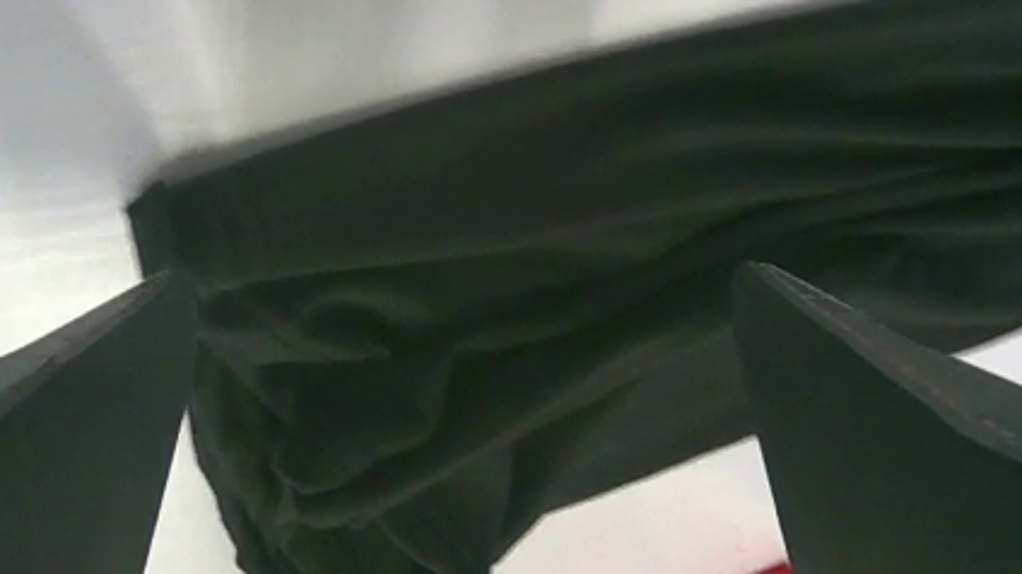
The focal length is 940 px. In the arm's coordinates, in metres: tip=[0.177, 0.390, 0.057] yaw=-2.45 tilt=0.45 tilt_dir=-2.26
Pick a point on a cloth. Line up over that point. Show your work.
Cloth: at (661, 213)
Where the gripper would land: (374, 137)
Gap right in the image ≈ 0.063 m
Gap up in the image ≈ -0.042 m
Image right, in the arm's axes = (cos(yaw), sin(yaw)) = (cos(-2.45), sin(-2.45)) = (-0.770, -0.638)
Image up, in the arm's axes = (-sin(yaw), cos(yaw)) = (0.638, -0.770)
Move = gap right × image right + gap up × image up = 0.063 × (-0.770, -0.638) + (-0.042) × (0.638, -0.770) = (-0.075, -0.008) m
Goal = tip + move = (0.177, 0.390) + (-0.075, -0.008) = (0.102, 0.382) m
Distance to move = √((-0.075)² + (-0.008)²) = 0.075 m
Lined up before moving (within 0.02 m)? 0.075 ≥ 0.02, so no
